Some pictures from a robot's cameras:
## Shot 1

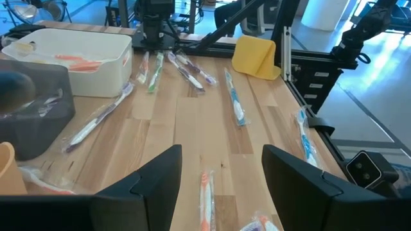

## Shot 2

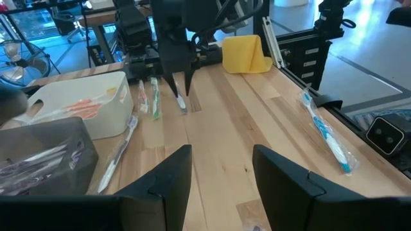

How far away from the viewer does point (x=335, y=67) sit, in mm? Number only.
2146
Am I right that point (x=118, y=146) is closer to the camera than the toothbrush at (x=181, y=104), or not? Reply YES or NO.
YES
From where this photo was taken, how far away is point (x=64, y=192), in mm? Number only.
288
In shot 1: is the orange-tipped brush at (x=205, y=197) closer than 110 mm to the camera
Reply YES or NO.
NO
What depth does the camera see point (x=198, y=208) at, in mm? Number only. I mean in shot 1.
261
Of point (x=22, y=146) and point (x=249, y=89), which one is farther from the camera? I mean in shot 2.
point (x=249, y=89)
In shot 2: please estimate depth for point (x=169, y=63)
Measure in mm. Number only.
377
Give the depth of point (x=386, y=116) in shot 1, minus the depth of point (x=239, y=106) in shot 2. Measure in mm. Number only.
1615
